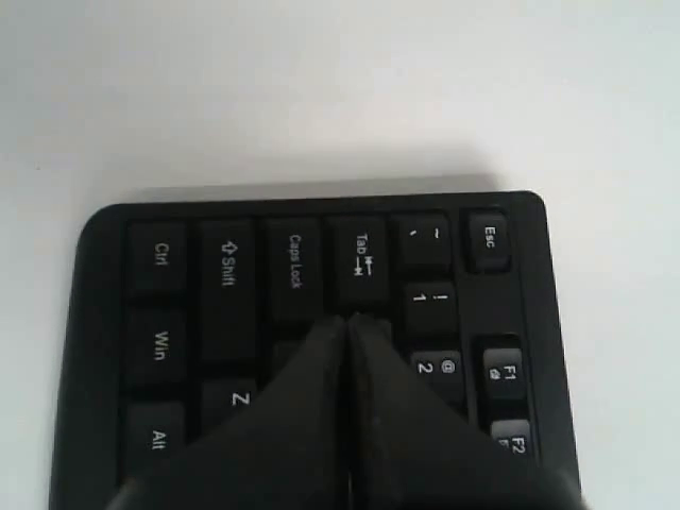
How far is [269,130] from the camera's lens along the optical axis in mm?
173

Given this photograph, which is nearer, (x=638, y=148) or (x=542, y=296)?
(x=542, y=296)

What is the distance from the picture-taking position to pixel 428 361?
0.477 ft

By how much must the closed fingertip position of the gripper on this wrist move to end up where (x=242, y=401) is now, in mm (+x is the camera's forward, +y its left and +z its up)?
(21, 27, -11)

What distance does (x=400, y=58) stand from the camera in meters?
0.181

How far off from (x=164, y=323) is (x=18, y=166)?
72 mm

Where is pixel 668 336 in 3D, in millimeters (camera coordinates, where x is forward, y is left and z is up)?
(172, -107, -33)

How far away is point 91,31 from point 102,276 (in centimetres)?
8.4

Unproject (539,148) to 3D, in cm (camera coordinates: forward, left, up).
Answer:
(17.9, -6.8, 2.9)

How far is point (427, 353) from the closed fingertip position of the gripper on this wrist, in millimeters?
34

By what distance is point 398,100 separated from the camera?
0.586 feet

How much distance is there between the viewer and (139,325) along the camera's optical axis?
0.471 feet

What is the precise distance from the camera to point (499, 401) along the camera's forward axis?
0.475 ft

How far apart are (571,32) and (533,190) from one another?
0.198 ft

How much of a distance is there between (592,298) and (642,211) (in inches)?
1.37

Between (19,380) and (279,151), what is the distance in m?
0.103

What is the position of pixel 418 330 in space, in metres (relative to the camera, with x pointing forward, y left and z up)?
(0.147, -0.022, -0.027)

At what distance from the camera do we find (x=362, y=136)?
0.175 m

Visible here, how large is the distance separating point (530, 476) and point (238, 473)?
31 millimetres

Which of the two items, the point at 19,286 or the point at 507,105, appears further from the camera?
the point at 507,105

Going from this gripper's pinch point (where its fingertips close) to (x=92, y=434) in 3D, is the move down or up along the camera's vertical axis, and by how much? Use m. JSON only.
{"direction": "down", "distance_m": 0.019}

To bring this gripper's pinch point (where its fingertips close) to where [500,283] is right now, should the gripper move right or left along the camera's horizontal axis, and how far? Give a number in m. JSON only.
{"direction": "right", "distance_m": 0.045}

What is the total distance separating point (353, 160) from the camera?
17.4 cm

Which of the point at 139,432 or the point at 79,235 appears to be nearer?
the point at 139,432

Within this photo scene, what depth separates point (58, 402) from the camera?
145 millimetres
